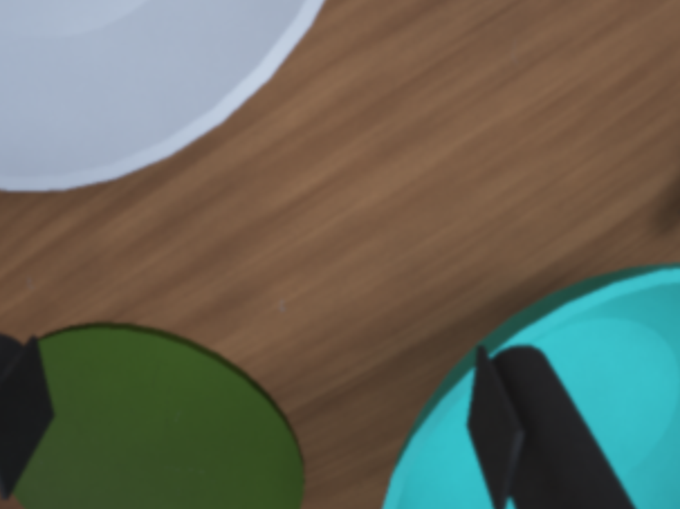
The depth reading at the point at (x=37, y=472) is 177 mm.
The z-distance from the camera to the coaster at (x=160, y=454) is 173 mm.
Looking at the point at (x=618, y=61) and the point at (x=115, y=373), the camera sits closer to the point at (x=618, y=61).
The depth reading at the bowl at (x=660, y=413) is 174 mm.
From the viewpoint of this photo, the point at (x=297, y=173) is 149 mm away.
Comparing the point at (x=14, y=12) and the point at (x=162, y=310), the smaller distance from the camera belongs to the point at (x=14, y=12).
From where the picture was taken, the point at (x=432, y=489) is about 165 mm away.
